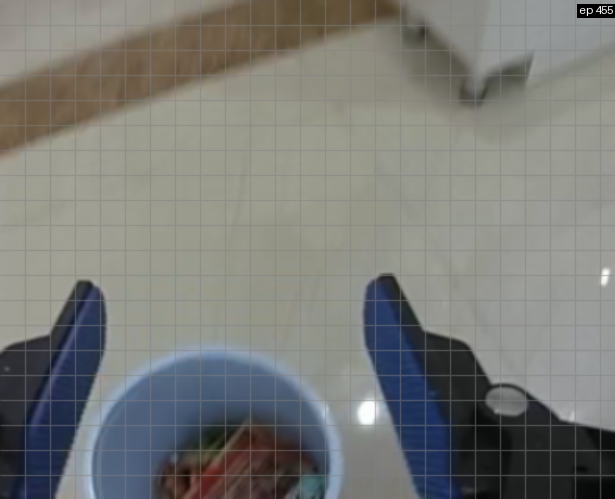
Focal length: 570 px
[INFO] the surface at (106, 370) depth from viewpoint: 824 mm.
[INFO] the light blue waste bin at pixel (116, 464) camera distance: 539 mm.
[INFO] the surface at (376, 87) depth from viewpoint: 1111 mm.
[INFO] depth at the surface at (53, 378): 92 mm.
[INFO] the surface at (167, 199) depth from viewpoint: 994 mm.
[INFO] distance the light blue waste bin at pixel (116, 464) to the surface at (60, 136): 795 mm.
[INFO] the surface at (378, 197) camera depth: 969 mm.
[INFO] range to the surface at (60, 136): 1099 mm.
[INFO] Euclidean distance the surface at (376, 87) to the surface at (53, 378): 1093 mm.
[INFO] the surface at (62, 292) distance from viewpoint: 899 mm.
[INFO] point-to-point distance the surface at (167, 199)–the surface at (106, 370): 332 mm.
